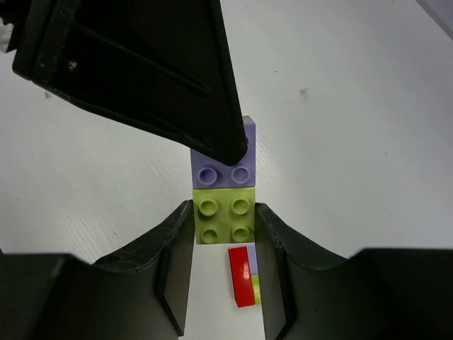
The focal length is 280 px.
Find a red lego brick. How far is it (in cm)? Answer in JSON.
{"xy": [243, 286], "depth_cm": 30.5}
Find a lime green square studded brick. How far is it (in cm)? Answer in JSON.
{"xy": [225, 209], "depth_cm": 13.8}
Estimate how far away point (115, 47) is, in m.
0.087
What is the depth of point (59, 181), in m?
0.352
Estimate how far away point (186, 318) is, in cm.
32.3
